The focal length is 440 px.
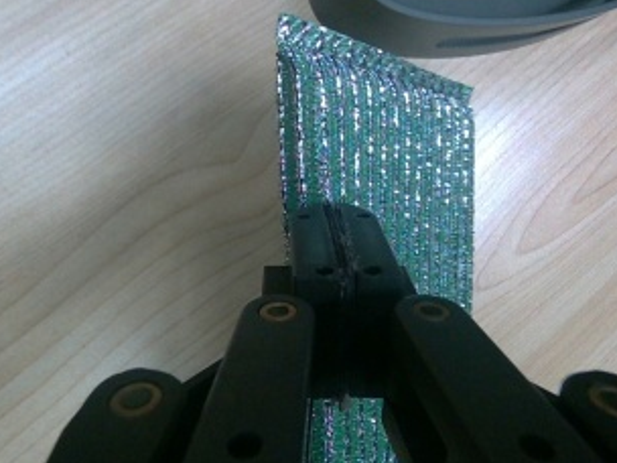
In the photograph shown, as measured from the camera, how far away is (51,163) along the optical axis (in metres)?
0.162

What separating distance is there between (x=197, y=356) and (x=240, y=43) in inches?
5.09

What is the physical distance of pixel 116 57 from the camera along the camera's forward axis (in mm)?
165

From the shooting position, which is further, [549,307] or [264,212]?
[549,307]

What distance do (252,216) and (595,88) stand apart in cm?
18.0

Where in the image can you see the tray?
(486, 15)

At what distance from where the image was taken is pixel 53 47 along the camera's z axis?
159 mm

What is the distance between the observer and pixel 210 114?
175 millimetres

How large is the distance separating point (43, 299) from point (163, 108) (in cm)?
8.7

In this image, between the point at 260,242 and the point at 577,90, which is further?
the point at 577,90

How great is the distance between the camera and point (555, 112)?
8.47 inches

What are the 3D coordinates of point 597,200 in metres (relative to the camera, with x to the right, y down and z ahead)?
(0.144, -0.016, 0.225)

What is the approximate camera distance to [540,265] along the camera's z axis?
220mm

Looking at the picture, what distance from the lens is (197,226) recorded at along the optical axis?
17.8cm

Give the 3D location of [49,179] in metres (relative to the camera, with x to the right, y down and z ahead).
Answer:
(-0.098, -0.020, 0.162)

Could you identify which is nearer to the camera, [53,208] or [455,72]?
[53,208]

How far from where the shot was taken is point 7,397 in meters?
0.165

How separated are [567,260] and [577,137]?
2.40 inches
